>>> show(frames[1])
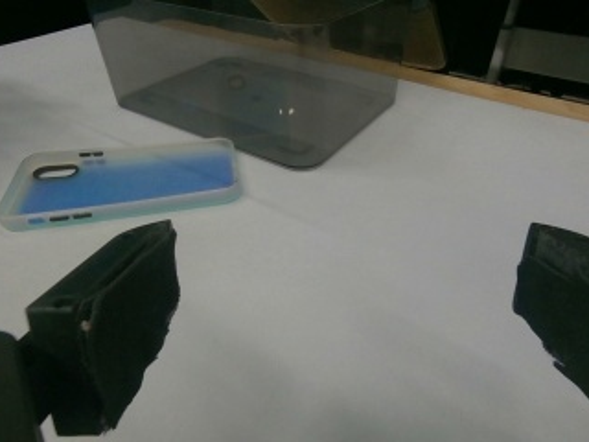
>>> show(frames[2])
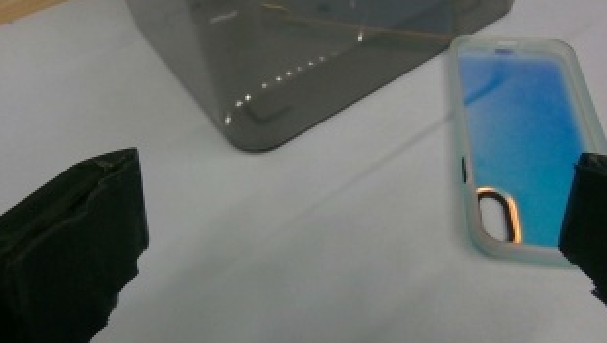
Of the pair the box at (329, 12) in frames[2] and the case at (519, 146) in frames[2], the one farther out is the case.
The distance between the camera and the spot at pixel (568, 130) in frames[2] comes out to 227 mm.
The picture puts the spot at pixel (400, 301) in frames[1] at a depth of 199 mm.
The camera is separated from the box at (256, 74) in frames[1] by 259 mm.
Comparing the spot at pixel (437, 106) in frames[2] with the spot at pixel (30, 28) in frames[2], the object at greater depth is the spot at pixel (30, 28) in frames[2].
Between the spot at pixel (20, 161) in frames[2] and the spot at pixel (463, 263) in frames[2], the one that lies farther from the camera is the spot at pixel (20, 161) in frames[2].
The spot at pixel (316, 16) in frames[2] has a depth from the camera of 178 mm.
